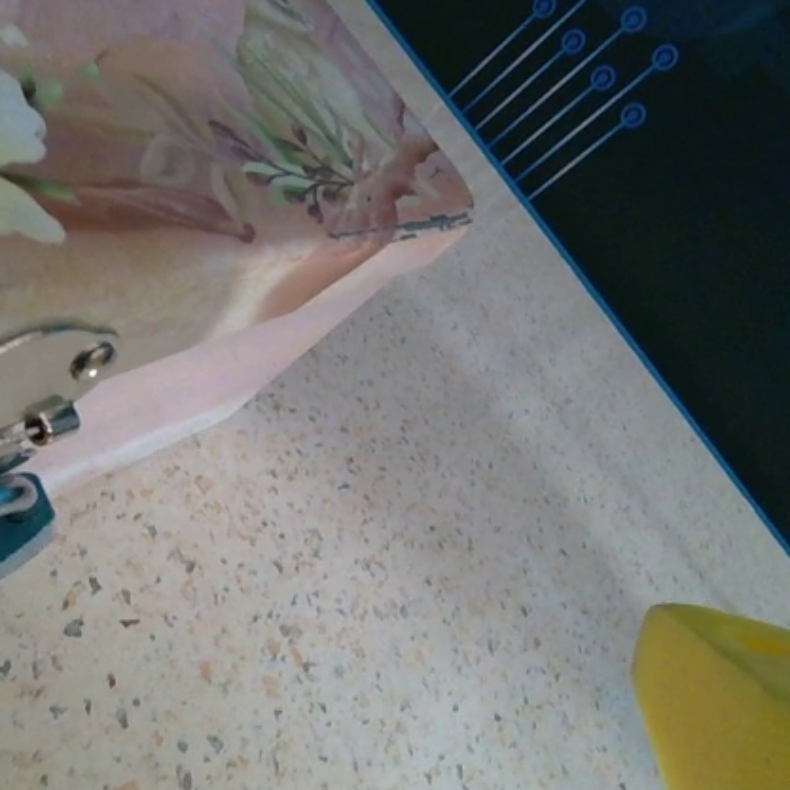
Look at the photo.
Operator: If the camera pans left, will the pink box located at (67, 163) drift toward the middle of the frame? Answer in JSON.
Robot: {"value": "yes"}
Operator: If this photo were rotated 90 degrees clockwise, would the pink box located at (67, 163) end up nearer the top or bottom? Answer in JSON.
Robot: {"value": "top"}
